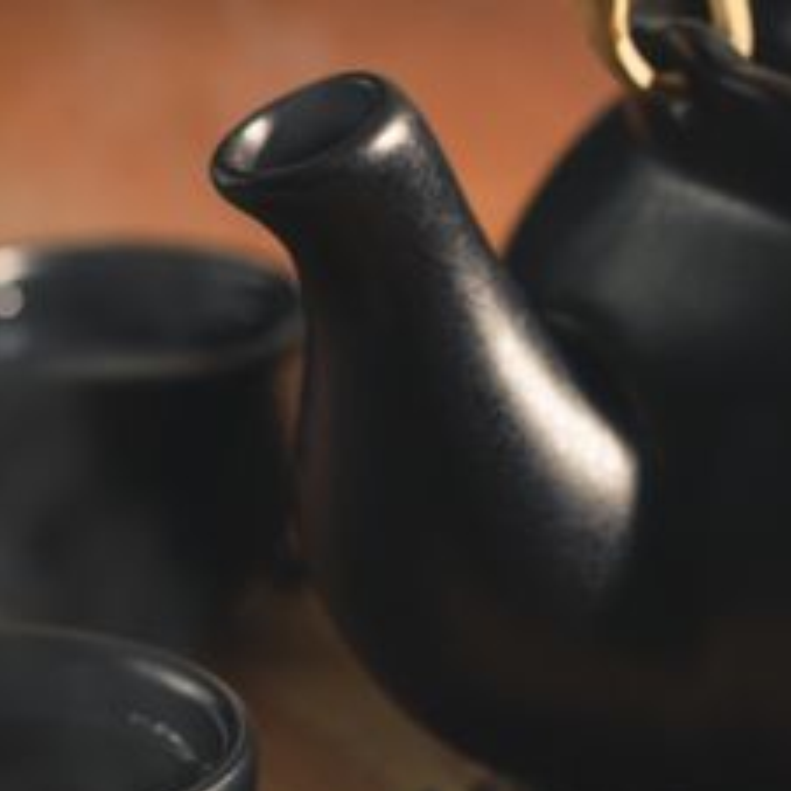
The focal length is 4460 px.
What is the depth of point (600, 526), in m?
0.576
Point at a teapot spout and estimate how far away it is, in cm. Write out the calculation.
Position in the image: (439, 432)
Opposite edges: (320, 82), (551, 761)
Span in pixels = sqrt((551 - 320)^2 + (761 - 82)^2) = 717 px
Real span ≈ 9.2 cm
Depth = focal length * real span / span in pixels = 4460 * 9.2 / 717 = 57.2 cm
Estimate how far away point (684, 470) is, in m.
0.577
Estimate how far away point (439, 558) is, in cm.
57.5
